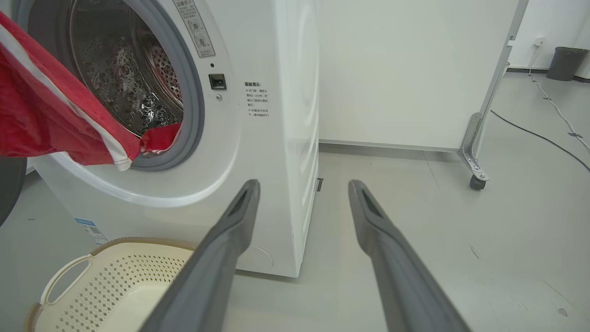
### What distance separates pixel column 126, row 91 from the camera? Roughly is fine.
61 centimetres

### How much more distant from the viewpoint is pixel column 175, row 112 than pixel column 74, row 291? Roughly is fine.
31 centimetres

### nearer the camera? pixel column 533, row 128 or pixel column 126, row 257
pixel column 126, row 257

### camera to pixel column 199, row 52 distance pls
Roughly is fine.
29 centimetres

